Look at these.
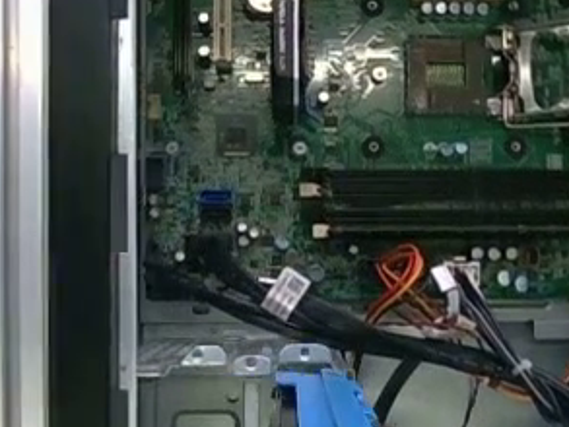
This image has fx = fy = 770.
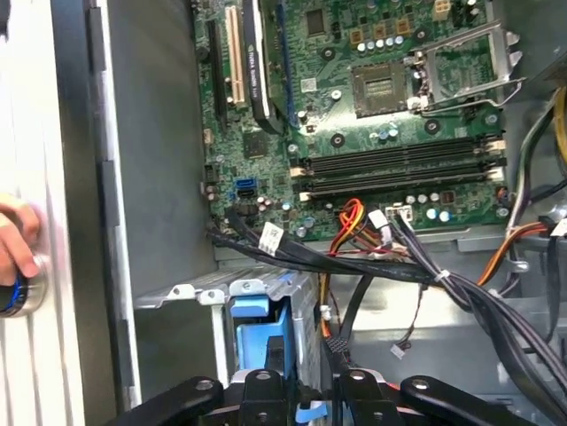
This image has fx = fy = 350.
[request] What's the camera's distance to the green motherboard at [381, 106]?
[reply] About 0.286 metres
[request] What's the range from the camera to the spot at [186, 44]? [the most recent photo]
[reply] About 0.307 metres
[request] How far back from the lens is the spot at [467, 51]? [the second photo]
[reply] About 0.273 metres
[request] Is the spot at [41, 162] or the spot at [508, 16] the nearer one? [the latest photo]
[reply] The spot at [508, 16]
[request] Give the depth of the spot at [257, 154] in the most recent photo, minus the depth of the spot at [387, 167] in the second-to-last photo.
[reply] -0.097 metres
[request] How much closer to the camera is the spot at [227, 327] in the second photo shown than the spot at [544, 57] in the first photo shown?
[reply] 0.238 metres
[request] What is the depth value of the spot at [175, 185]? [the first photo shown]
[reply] About 0.400 metres
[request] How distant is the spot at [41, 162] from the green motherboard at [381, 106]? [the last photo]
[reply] About 0.360 metres
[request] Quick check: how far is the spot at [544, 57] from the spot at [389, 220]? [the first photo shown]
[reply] About 0.122 metres
